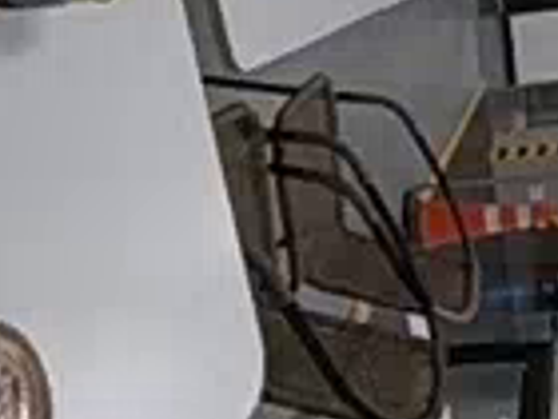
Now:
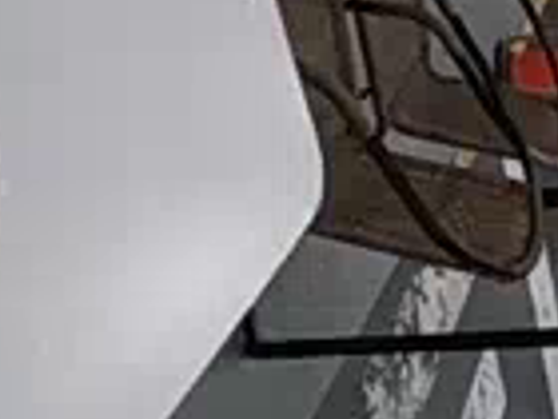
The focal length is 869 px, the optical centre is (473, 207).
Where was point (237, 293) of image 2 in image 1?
out of view
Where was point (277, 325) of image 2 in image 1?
out of view
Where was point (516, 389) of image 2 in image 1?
out of view
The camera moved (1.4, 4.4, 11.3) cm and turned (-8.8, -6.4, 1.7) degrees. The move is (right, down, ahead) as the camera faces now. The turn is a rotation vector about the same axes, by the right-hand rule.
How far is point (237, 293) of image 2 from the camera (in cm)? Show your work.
Match in image 1: out of view, so can't triangulate
Depth by eye: about 44.2 cm
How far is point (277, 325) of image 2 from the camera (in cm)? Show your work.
Match in image 1: out of view, so can't triangulate
Depth by eye: about 201.1 cm
